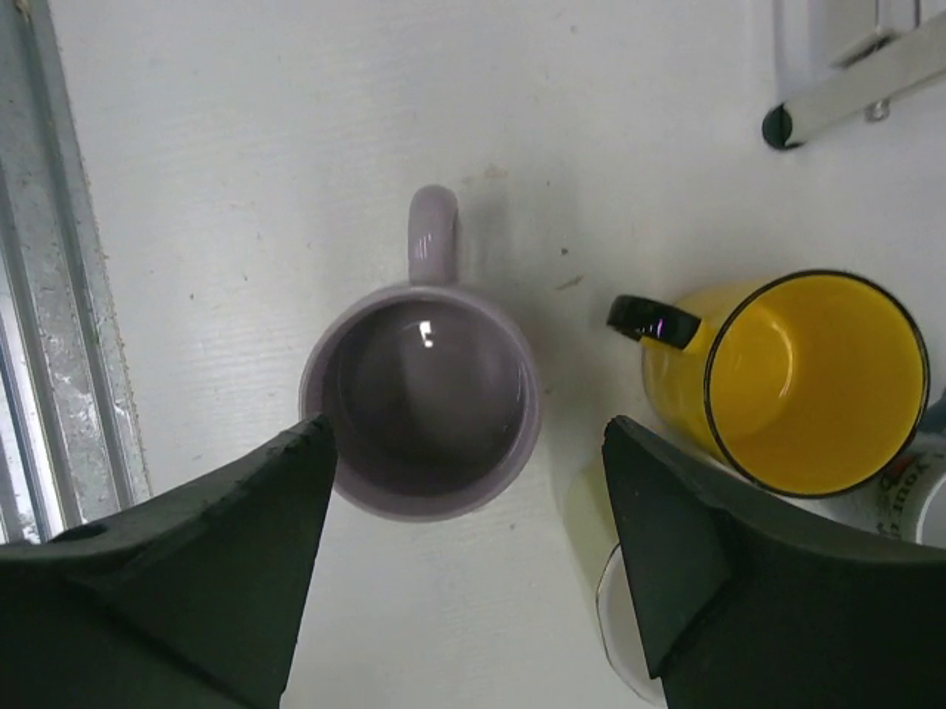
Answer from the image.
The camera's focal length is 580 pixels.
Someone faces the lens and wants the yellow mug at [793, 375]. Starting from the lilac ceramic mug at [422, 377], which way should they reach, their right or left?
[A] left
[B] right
A
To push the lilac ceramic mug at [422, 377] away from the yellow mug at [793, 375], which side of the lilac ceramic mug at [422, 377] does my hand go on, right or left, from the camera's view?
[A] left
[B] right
B
